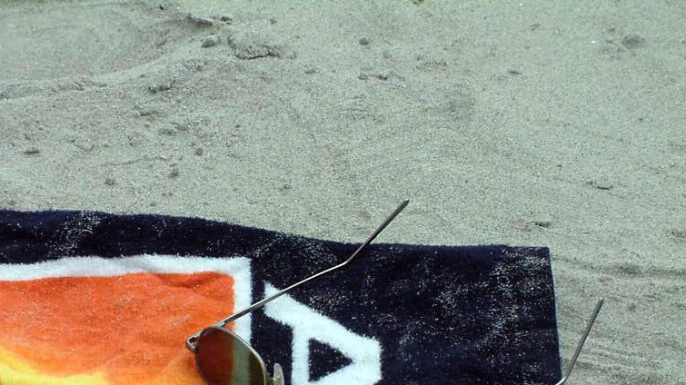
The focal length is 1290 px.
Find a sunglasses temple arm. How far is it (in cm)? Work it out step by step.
Pixel: (306, 279)
Endpoints: (190, 346), (406, 204)
Apparent span = √((406 − 190)² + (346 − 204)²) = 258 px
Actual span ≈ 14.2 cm
Depth = focal length × actual span ÷ apparent span = 1290 × 14.2 ÷ 258 = 71.0 cm
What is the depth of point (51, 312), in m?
0.721
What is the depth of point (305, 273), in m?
0.752
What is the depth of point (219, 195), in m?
0.822
